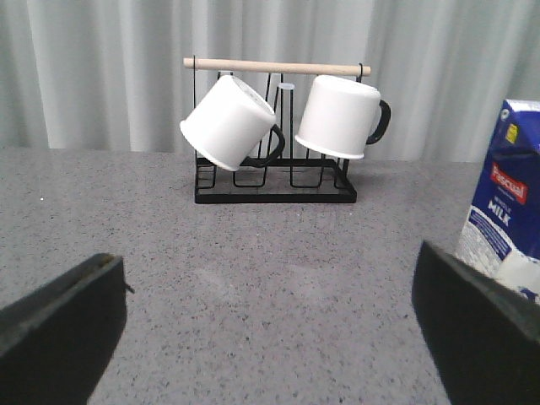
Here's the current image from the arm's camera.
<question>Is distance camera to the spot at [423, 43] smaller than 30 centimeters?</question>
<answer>no</answer>
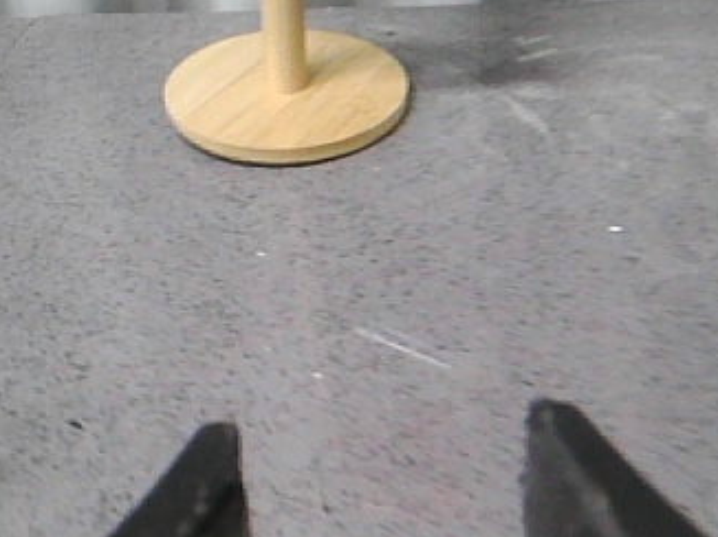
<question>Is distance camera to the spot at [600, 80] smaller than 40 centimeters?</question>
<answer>no</answer>
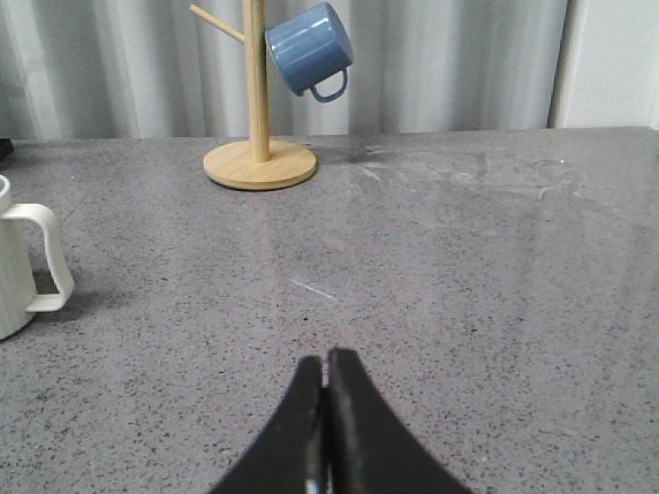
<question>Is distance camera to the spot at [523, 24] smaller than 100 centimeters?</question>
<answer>yes</answer>
